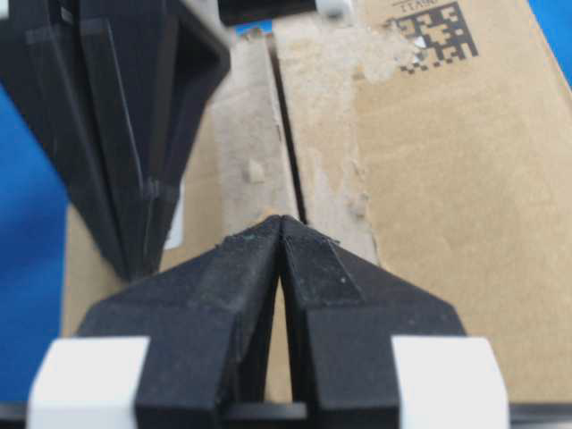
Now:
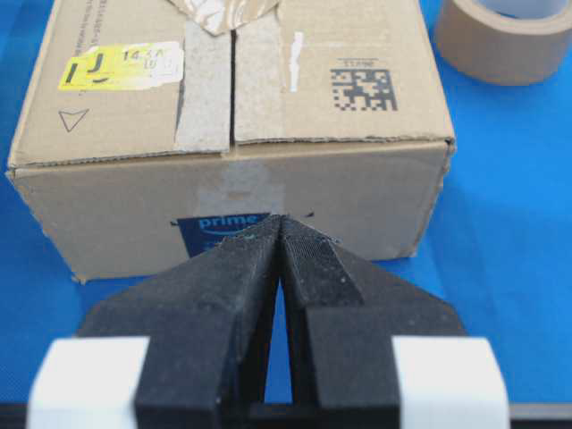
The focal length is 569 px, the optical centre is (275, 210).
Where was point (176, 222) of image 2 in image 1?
out of view
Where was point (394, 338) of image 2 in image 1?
on the gripper
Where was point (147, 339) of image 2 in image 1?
on the gripper
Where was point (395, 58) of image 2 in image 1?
out of view
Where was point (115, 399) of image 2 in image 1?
on the gripper
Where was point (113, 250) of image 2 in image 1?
out of view
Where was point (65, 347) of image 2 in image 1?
on the gripper
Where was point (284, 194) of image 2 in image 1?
out of view
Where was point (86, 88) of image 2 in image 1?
out of view
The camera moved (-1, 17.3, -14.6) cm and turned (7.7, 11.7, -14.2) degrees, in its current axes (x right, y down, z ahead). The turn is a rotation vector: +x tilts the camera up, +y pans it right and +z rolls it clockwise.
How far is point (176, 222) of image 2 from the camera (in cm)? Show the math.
Same point in image 1: out of view, so can't triangulate
Depth ≈ 27.4 cm
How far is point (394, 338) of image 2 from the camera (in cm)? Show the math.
Same point in image 1: it moves with the camera, so can't triangulate
Depth ≈ 6.8 cm
